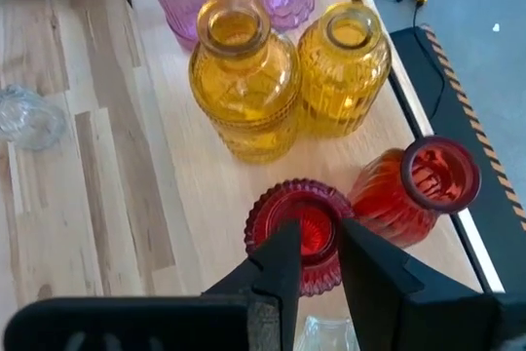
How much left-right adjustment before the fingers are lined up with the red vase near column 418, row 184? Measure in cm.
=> Estimate: 5 cm right.
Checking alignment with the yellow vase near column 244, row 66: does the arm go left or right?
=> Left!
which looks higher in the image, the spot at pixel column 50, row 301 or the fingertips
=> The fingertips are higher in the image.
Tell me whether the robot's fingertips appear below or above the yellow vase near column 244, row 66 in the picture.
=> The robot's fingertips appear below the yellow vase near column 244, row 66 in the picture.
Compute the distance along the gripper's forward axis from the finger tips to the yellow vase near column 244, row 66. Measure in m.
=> The yellow vase near column 244, row 66 is 0.07 m ahead.
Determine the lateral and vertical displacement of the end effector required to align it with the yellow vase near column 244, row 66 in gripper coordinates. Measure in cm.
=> Move the gripper 3 cm left and 5 cm up.
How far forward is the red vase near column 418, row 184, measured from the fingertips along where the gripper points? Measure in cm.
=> Estimated 4 cm.
